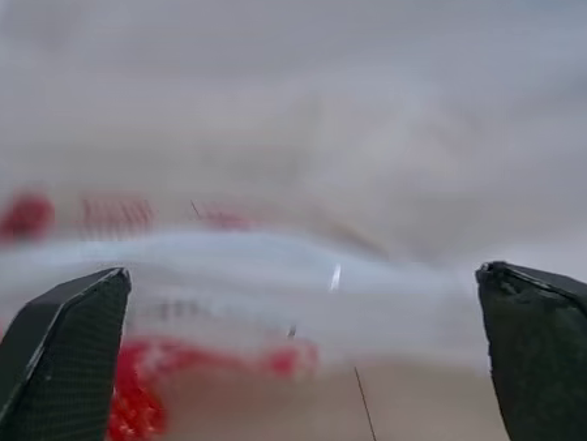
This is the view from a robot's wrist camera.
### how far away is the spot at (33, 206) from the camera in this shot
24.9 cm or so.

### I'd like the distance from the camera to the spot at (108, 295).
Maybe 9.0 cm.

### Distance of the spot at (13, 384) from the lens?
Its depth is about 5.8 cm.

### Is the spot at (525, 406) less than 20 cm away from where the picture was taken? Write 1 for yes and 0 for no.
1

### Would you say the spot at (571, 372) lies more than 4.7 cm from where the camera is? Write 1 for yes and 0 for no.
1

